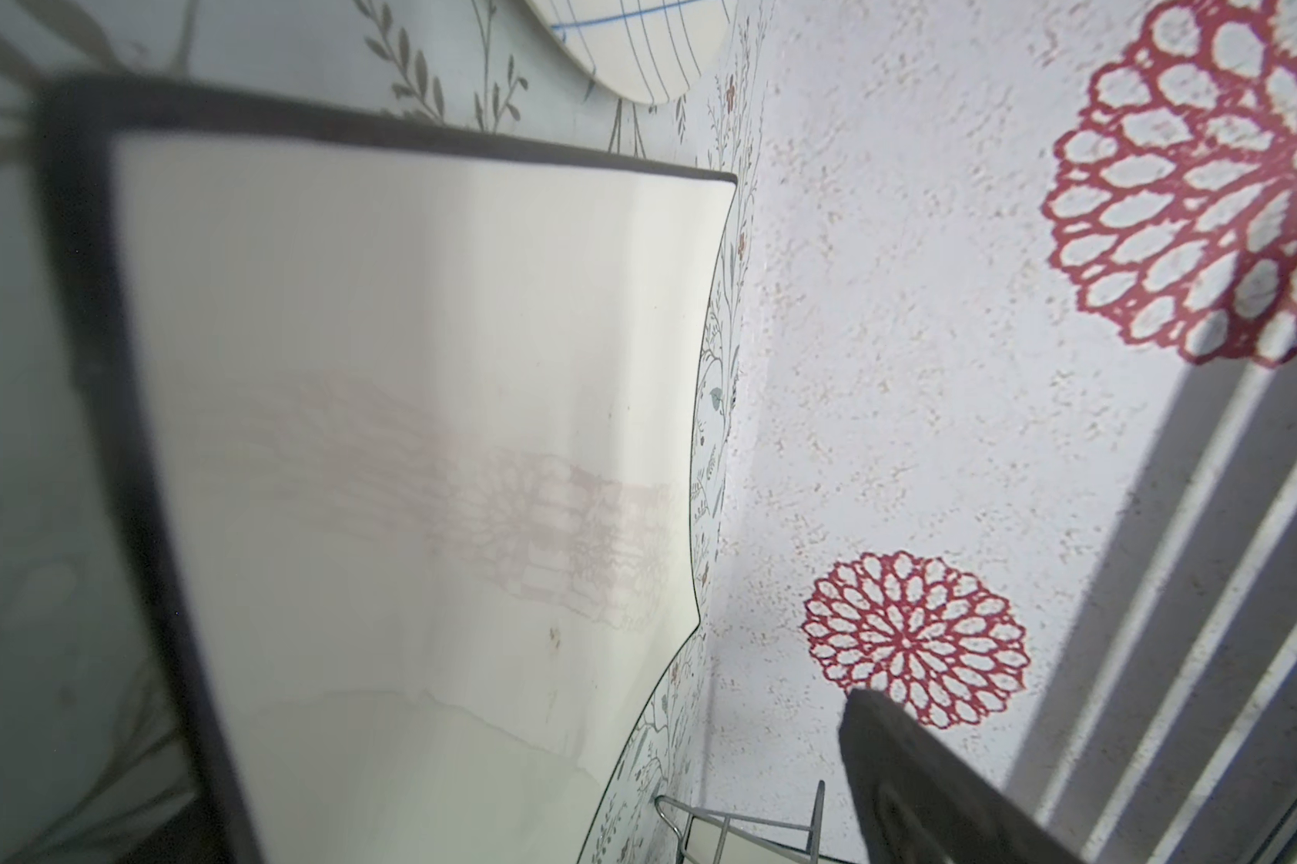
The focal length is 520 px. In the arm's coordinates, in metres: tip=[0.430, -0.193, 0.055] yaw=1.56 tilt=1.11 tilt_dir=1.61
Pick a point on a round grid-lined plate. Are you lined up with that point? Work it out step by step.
Round grid-lined plate: at (641, 21)
Spot straight below the gripper: (393, 630)
Gap right in the image ≈ 0.115 m
Gap up in the image ≈ 0.124 m
Image right, in the arm's axes = (cos(yaw), sin(yaw)) = (cos(1.56), sin(1.56)) = (0.011, 1.000)
Image up, in the arm's axes = (-sin(yaw), cos(yaw)) = (-1.000, 0.011)
Move = gap right × image right + gap up × image up = 0.115 × (0.011, 1.000) + 0.124 × (-1.000, 0.011) = (-0.123, 0.116) m
Goal = tip + move = (0.430, -0.193) + (-0.123, 0.116) = (0.307, -0.077) m
Length of the move = √((-0.123)² + 0.116²) = 0.169 m
Lined up (within 0.02 m)? 0.169 ≥ 0.02, so no
